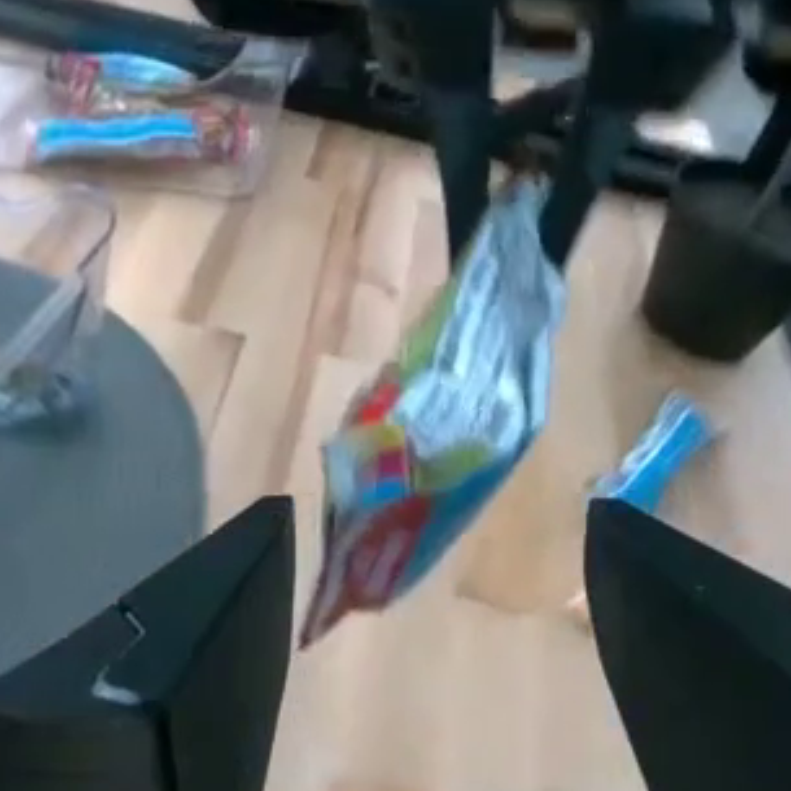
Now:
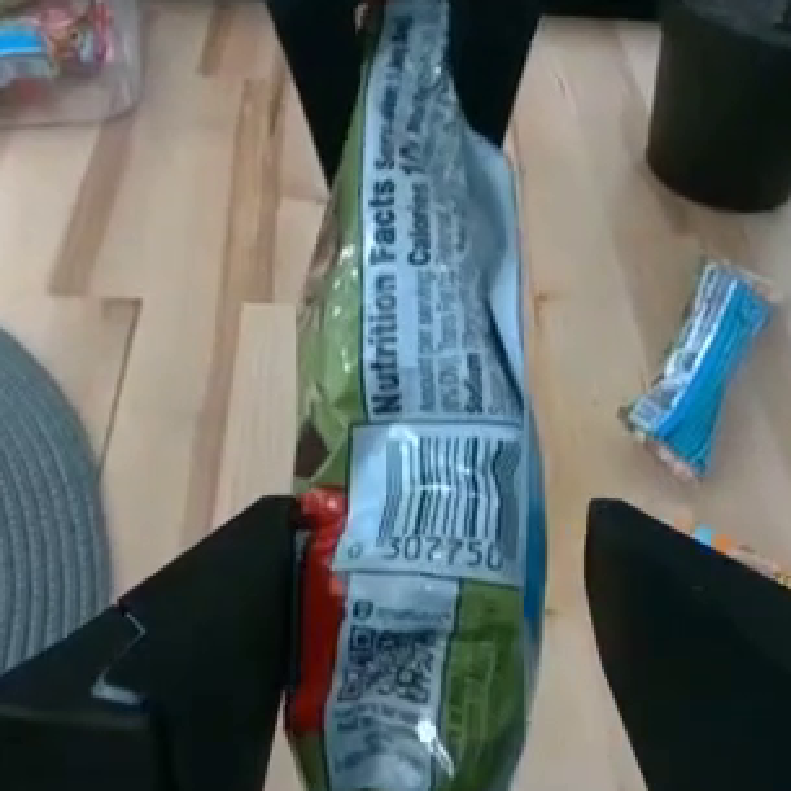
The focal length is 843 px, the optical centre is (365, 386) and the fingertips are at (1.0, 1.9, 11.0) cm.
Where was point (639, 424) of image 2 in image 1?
[599, 491]
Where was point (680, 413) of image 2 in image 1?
[631, 489]
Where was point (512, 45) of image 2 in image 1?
[576, 210]
